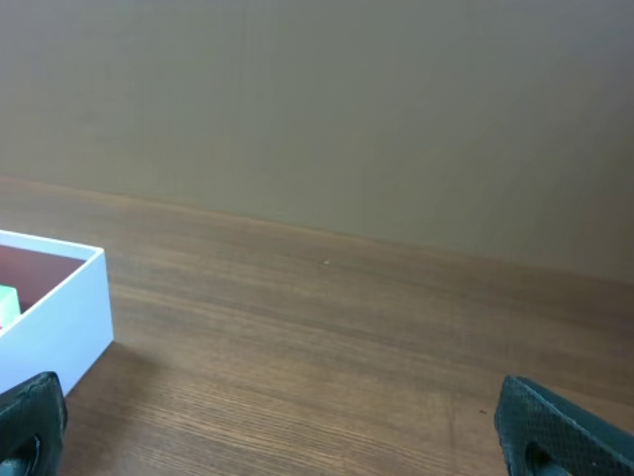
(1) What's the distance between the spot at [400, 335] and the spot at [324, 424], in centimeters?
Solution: That's roughly 14.3 cm.
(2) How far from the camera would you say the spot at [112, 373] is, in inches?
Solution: 13.4 in, roughly.
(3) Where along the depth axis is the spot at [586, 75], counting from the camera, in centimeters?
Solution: Its depth is about 51.7 cm.
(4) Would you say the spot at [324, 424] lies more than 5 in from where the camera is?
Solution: Yep
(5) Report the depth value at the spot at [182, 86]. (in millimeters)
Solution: Close to 589 mm.
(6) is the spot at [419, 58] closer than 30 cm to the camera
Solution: Nope
